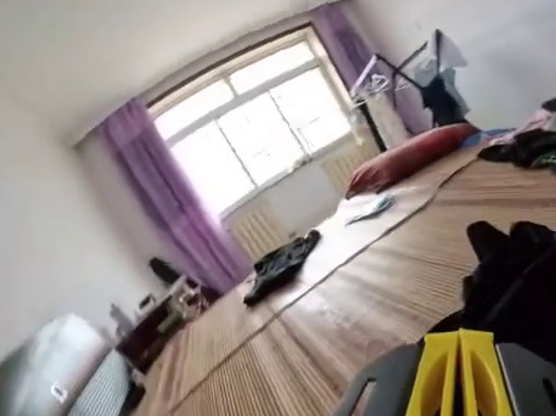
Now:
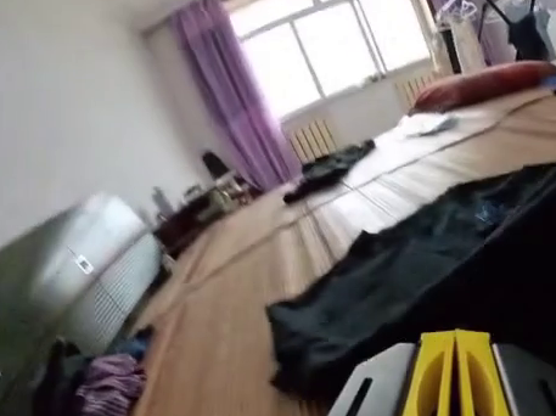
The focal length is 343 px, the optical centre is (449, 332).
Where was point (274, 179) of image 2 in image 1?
[226, 279]
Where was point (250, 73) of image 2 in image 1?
[183, 175]
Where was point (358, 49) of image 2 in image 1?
[282, 136]
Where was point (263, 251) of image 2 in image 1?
[240, 360]
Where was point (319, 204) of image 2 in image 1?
[283, 307]
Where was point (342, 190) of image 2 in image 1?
[302, 288]
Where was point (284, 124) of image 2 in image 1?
[224, 221]
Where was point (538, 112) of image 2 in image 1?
[468, 179]
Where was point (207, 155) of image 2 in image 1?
[154, 262]
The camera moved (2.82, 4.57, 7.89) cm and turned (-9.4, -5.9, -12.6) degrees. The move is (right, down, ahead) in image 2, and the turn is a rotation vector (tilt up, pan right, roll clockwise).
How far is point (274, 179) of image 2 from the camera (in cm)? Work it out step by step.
Same point in image 1: (226, 279)
Lens distortion: too large to triangulate
Estimated depth ≈ 432.1 cm
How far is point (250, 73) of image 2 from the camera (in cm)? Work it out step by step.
Same point in image 1: (183, 175)
Lens distortion: too large to triangulate
Estimated depth ≈ 349.1 cm
